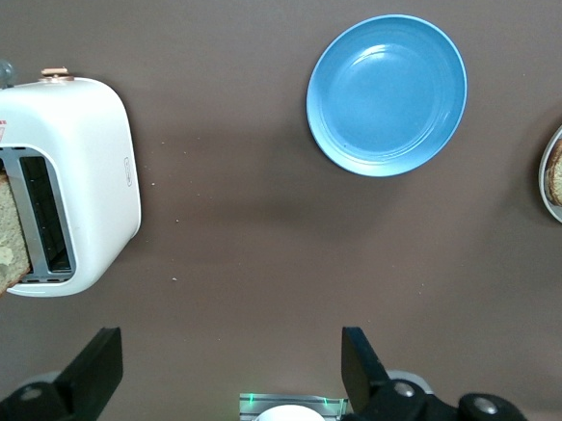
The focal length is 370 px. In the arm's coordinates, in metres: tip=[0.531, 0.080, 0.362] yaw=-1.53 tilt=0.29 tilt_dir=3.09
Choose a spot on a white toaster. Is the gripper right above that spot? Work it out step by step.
White toaster: pixel (90, 171)
Going straight down, the gripper lands at: (255, 139)
Gap right in the picture ~ -0.165 m
Gap up in the picture ~ 0.004 m
Picture right, in the arm's axes = (cos(yaw), sin(yaw)) = (cos(-1.53), sin(-1.53)) = (0.041, -0.999)
Picture up, in the arm's axes = (-sin(yaw), cos(yaw)) = (0.999, 0.041)
Move = gap right * picture right + gap up * picture up = -0.165 * (0.041, -0.999) + 0.004 * (0.999, 0.041) = (-0.003, 0.165) m
New position = tip + move = (0.531, 0.080) + (-0.003, 0.165) = (0.528, 0.245) m
Length of the move = sqrt((-0.003)**2 + 0.165**2) = 0.165 m
Lined up (within 0.02 m)? 0.165 >= 0.02, so no
